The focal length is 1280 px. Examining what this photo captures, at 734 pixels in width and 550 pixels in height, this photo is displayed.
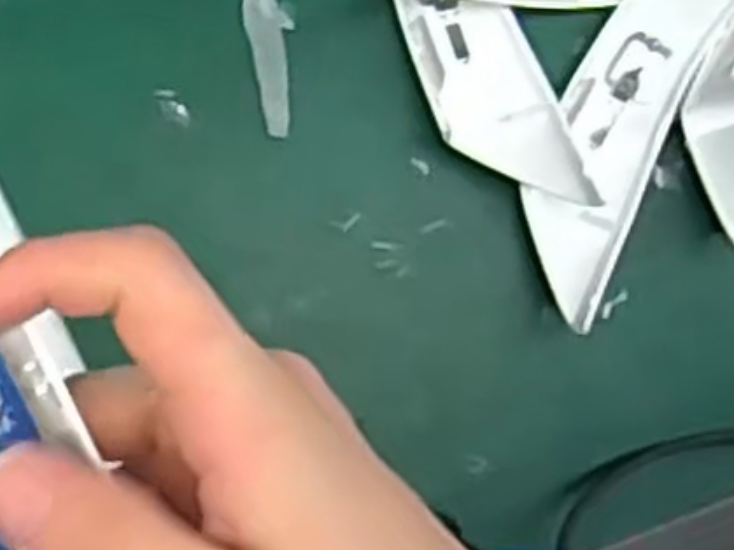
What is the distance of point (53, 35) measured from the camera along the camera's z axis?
0.536 metres

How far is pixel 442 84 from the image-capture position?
55.2 centimetres

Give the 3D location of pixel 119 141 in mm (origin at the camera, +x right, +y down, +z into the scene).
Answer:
(-106, -58, 542)

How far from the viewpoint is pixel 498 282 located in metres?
0.566

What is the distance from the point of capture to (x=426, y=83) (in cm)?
55.4

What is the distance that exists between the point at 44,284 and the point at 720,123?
0.409 metres

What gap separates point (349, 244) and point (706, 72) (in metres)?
0.175

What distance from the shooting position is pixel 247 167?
552mm

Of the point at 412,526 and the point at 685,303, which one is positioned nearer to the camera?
the point at 412,526

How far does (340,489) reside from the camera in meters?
0.253

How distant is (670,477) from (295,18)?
256 mm

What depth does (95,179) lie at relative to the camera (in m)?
0.541

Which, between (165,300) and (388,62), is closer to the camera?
(165,300)

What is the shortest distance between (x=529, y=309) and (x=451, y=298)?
3.5cm

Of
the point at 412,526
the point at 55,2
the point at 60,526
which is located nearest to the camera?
the point at 60,526

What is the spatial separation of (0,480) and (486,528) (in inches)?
14.35

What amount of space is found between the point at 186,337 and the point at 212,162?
31.7 centimetres

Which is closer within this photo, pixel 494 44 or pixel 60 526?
pixel 60 526

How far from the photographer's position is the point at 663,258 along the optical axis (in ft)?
1.917

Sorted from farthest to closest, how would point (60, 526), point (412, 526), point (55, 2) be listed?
point (55, 2)
point (412, 526)
point (60, 526)

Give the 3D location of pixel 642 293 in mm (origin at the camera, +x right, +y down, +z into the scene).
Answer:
(119, 8, 580)

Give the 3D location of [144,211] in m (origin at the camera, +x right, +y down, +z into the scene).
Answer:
(-0.096, -0.028, 0.548)

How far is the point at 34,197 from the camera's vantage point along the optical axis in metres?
0.535
